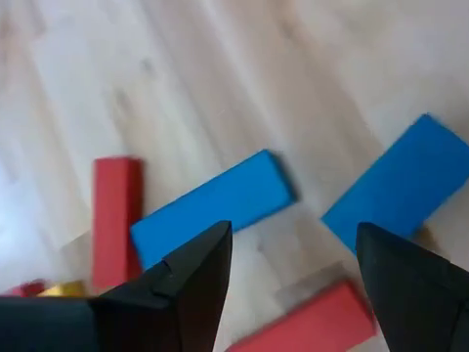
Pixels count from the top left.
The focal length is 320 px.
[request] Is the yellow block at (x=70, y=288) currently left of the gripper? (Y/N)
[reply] Y
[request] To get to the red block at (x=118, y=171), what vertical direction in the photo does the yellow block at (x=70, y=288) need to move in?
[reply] up
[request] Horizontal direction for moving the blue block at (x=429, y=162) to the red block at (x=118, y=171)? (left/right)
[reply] left
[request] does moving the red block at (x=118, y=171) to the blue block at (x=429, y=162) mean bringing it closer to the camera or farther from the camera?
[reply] closer
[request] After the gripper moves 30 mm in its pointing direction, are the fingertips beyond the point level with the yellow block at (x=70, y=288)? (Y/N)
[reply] N
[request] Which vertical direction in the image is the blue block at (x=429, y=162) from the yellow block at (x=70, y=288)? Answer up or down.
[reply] up
